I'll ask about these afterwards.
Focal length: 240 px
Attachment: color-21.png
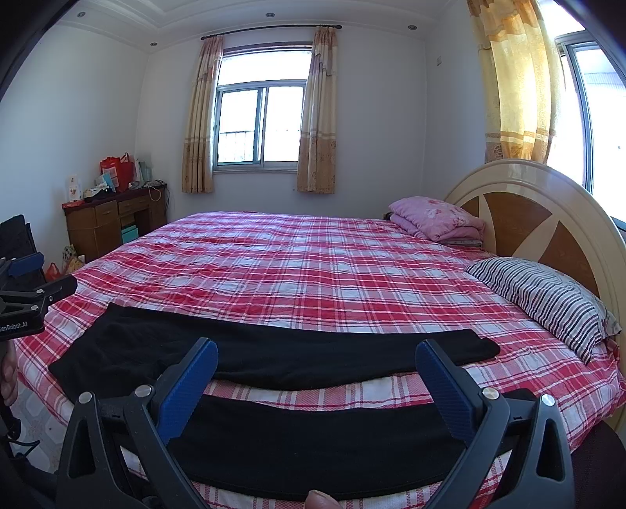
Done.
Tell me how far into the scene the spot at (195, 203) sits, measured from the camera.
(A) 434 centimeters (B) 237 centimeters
(B) 237 centimeters
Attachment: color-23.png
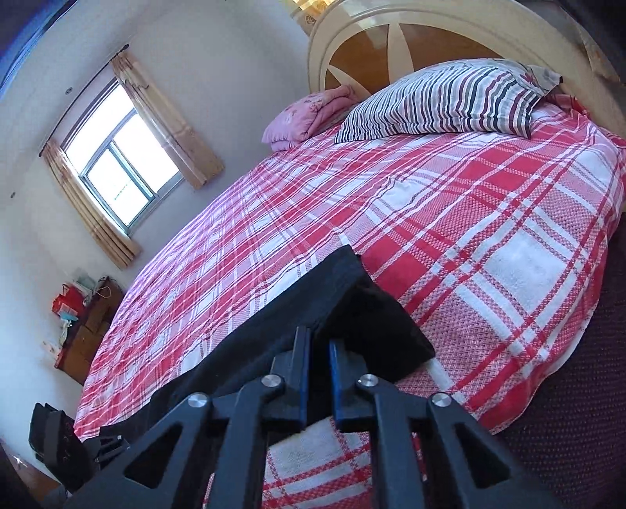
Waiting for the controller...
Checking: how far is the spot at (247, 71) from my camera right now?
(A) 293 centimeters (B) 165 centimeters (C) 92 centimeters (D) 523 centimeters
(B) 165 centimeters
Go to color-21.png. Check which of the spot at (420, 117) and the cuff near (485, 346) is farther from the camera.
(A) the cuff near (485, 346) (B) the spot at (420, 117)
(B) the spot at (420, 117)
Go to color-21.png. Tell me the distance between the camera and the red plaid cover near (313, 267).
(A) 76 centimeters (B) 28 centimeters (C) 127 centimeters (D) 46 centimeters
(A) 76 centimeters
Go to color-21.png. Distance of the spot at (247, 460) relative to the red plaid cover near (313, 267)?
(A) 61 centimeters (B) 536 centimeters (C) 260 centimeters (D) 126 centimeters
(A) 61 centimeters
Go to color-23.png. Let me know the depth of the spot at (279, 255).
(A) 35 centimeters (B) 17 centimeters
(A) 35 centimeters
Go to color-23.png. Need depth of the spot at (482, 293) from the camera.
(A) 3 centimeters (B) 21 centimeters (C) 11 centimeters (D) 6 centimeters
(C) 11 centimeters
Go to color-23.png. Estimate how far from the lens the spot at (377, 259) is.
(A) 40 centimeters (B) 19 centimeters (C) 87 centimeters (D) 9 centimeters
(B) 19 centimeters
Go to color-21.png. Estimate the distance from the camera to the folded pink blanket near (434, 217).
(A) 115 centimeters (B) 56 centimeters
(A) 115 centimeters
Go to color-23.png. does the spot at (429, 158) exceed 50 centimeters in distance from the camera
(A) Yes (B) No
(B) No
